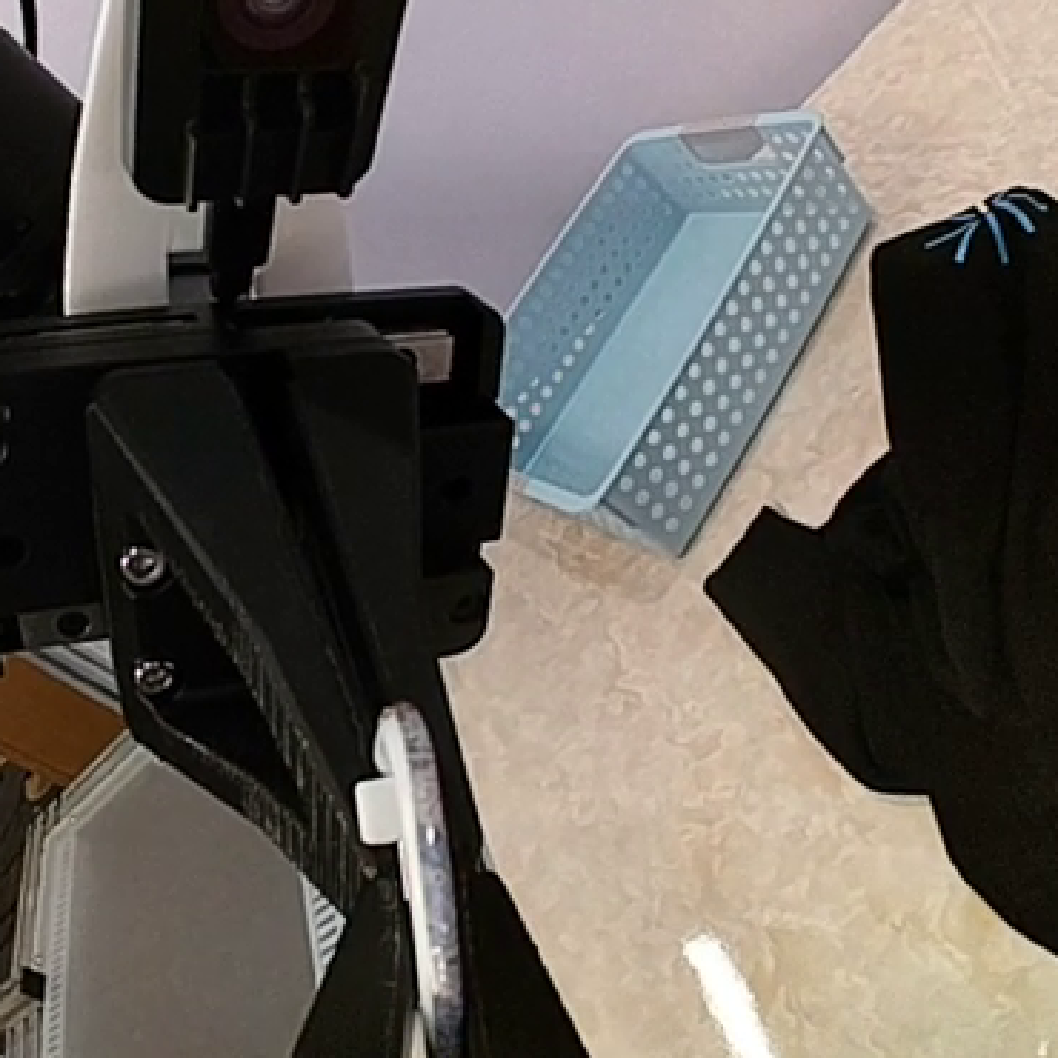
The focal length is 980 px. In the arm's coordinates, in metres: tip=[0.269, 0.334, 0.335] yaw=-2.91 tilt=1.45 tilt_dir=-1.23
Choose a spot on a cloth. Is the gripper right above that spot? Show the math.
Cloth: pixel (1047, 621)
Where the gripper would land: (422, 910)
Offset right in the picture ≈ 0.085 m
Offset up in the picture ≈ 0.141 m
Picture right, in the arm's axes = (cos(yaw), sin(yaw)) = (cos(-2.91), sin(-2.91)) = (-0.973, -0.230)
Picture up, in the arm's axes = (-sin(yaw), cos(yaw)) = (0.230, -0.973)
Move = offset right * picture right + offset up * picture up = 0.085 * (-0.973, -0.230) + 0.141 * (0.230, -0.973) = (-0.050, -0.157) m
Goal = tip + move = (0.269, 0.334) + (-0.050, -0.157) = (0.219, 0.177) m
Distance to move = sqrt((-0.050)^2 + (-0.157)^2) = 0.165 m
Lined up (within 0.02 m)? 0.165 >= 0.02, so no
